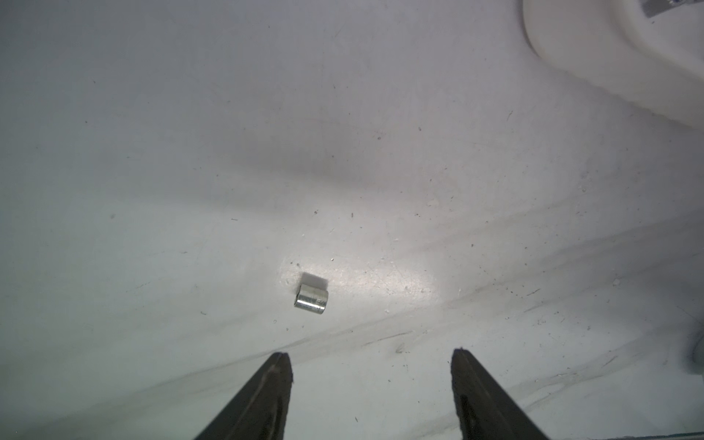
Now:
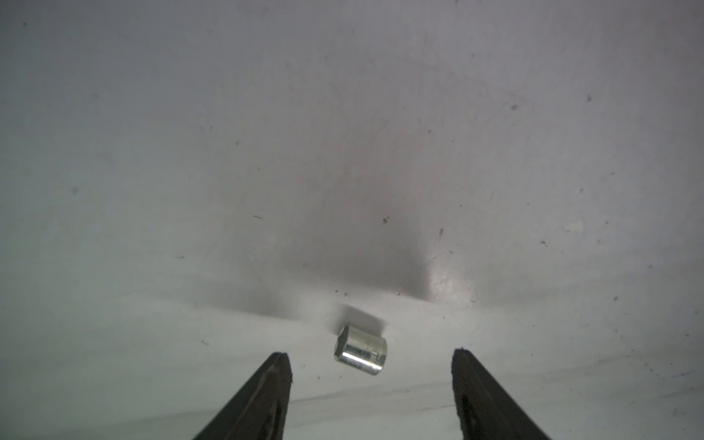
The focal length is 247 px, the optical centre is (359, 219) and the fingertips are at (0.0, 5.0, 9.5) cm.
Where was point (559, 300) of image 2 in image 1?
[437, 251]
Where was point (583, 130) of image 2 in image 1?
[422, 146]
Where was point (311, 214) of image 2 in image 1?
[267, 214]
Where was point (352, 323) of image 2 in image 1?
[303, 282]
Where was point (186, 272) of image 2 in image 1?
[188, 262]
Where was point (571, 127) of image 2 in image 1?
[414, 145]
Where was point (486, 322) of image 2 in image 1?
[394, 272]
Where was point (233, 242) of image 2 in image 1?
[218, 238]
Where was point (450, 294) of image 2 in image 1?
[366, 256]
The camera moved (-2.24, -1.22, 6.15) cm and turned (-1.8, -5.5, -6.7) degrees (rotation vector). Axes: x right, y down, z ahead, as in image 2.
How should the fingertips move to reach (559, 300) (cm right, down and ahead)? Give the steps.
Same point in image 1: (437, 251)
Lens distortion: small
With the camera's turn undone = (437, 251) rotated by (1.8, 5.5, 6.7) degrees = (460, 255)
Parallax in x = 460 - 559 = -99 px
Pixels from centre = 460 - 359 = 101 px
Depth = (focal length * move right - pixels from centre * move ahead) / parallax = (247 * (-2.24) - 101 * 6.15) / (-99) = (-553.28 - 621.15) / (-99) = -1174.43 / (-99) = 11.9 cm
Right of the camera: about 9.6 cm
Down from the camera: about 3.6 cm
From the fingertips = (right, down, depth) - fingertips = (9.6, 3.6, 11.9) - (0.0, 5.0, 9.5) = (9.6, -1.4, 2.4) cm
Between the fingers? no
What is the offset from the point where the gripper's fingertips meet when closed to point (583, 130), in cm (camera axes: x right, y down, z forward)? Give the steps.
Same point in image 1: (422, 146)
Lens distortion: small
With the camera's turn undone = (422, 146) rotated by (1.8, 5.5, 6.7) degrees = (458, 145)
Parallax in x = 458 - 583 = -125 px
Pixels from centre = 458 - 359 = 99 px
Depth = (focal length * move right - pixels from centre * move ahead) / parallax = (247 * (-2.24) - 99 * 6.15) / (-125) = (-553.28 - 608.85) / (-125) = -1162.13 / (-125) = 9.3 cm
Right of the camera: about 8.4 cm
Down from the camera: about -3.1 cm
From the fingertips = (right, down, depth) - fingertips = (8.4, -3.1, 9.3) - (0.0, 5.0, 9.5) = (8.4, -8.1, -0.2) cm
Between the fingers? no
